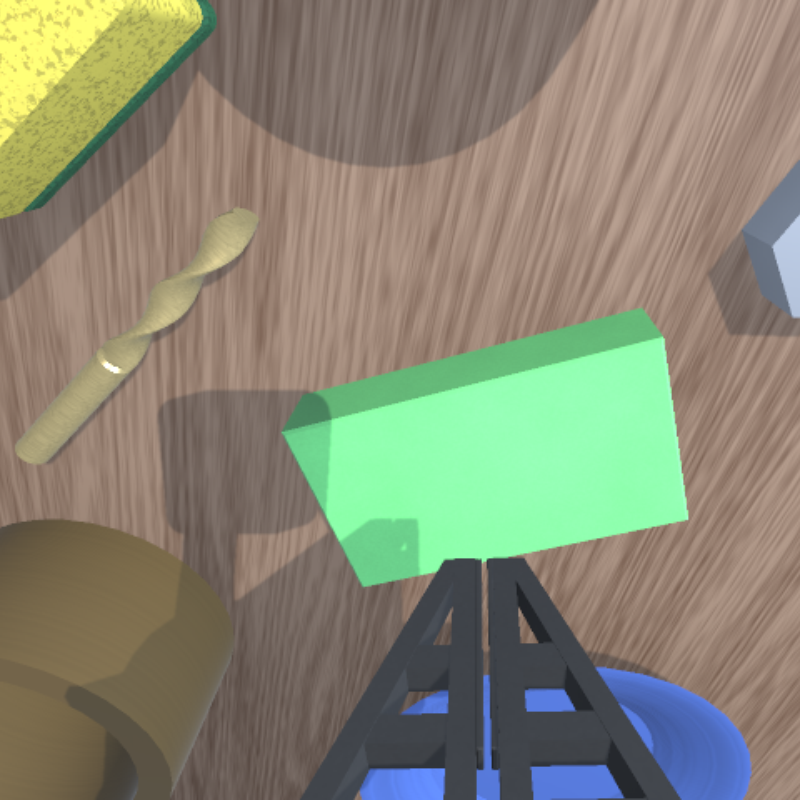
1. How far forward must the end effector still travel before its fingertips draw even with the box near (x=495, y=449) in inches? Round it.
About 2 inches.
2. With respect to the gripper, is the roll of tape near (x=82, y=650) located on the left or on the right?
Left.
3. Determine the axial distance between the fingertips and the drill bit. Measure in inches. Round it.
About 3 inches.
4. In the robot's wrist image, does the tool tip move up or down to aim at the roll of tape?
Down.
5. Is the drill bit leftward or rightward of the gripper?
Left.
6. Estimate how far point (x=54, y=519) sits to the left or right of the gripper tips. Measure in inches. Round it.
Left by 5 inches.
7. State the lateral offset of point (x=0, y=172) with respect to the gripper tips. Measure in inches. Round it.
Left by 4 inches.
